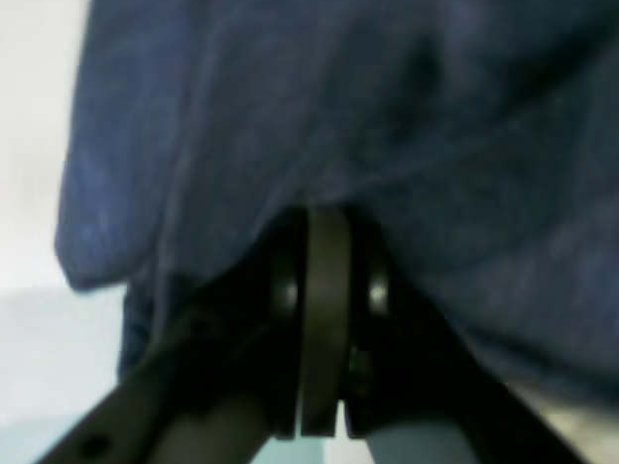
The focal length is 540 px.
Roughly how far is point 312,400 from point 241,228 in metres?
0.038

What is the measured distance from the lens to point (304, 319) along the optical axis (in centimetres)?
9.4

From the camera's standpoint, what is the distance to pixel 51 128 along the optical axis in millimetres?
104

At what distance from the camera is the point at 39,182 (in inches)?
4.15

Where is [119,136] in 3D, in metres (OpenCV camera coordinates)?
(-0.036, -0.018, 0.105)

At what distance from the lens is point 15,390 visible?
11.1 centimetres

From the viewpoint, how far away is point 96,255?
107 mm

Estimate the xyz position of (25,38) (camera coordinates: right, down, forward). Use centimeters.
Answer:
(-5.2, -3.5, 10.2)

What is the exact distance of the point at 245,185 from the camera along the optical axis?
0.112 metres

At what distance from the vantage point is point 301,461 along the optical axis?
127mm

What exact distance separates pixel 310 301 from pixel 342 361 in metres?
0.013

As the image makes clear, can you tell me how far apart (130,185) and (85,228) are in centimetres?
1.2

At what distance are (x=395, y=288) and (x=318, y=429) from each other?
0.031 meters

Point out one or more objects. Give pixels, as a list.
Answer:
- t-shirt [476,106]

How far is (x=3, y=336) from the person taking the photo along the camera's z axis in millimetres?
109
